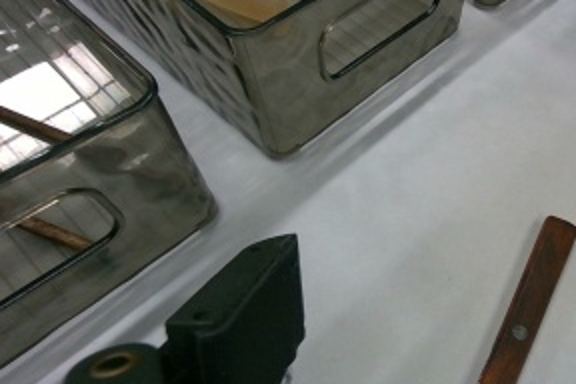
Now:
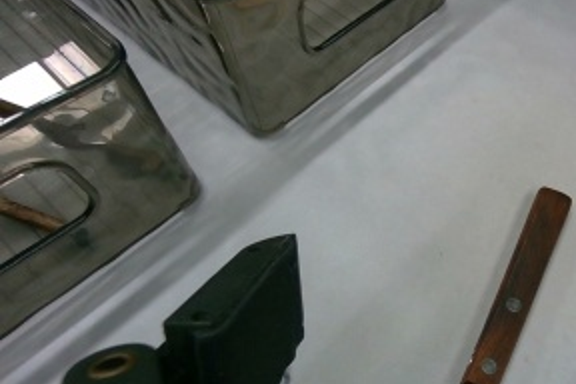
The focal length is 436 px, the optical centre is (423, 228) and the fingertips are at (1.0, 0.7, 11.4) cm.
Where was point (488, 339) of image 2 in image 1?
[494, 366]
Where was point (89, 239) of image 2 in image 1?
[110, 257]
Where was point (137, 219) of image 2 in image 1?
[156, 238]
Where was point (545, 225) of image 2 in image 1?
[551, 253]
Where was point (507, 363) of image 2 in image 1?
out of view
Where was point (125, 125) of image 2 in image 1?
[152, 152]
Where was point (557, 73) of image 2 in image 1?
[565, 102]
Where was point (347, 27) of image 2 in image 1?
[364, 54]
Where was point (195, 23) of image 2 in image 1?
[220, 53]
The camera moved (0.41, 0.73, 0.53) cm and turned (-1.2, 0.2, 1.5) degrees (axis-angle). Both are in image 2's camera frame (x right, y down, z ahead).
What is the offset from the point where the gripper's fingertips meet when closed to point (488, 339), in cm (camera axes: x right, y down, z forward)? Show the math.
In image 1: (494, 366)
Lens distortion: small
Corrected for the turn = (494, 366) rotated by (1.2, -0.2, -1.5) degrees = (495, 354)
Disparity in y = 354 - 339 = 15 px
Pixels from centre = 354 - 228 = 126 px
Depth = (focal length * move down - pixels from centre * move ahead) / disparity = (436 * 0.73 - 126 * 0.53) / 15 = (318.28 - 66.78) / 15 = 251.5 / 15 = 16.8 cm
Right of the camera = (x - centre x) * depth / focal length = (488 - 423) * 16.8 / 436 = 2.5 cm
Down from the camera = (y - centre y) * depth / focal length = (339 - 228) * 16.8 / 436 = 4.3 cm
From the fingertips = (right, down, depth) - fingertips = (2.5, 4.3, 16.8) - (1.0, 0.7, 11.4) = (1.5, 3.6, 5.4) cm
If I closed now, would that point be between the fingertips? no
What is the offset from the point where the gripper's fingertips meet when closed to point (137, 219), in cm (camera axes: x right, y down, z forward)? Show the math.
In image 1: (156, 238)
Lens distortion: small, but there's too little parallax to triangulate reliably
Estimated depth ~ 17.1 cm
Right of the camera ~ -11.4 cm
Down from the camera ~ -0.4 cm
From the fingertips = (right, down, depth) - fingertips = (-11.4, -0.4, 17.1) - (1.0, 0.7, 11.4) = (-12.4, -1.1, 5.7) cm
If I closed now, would that point be between the fingertips? no
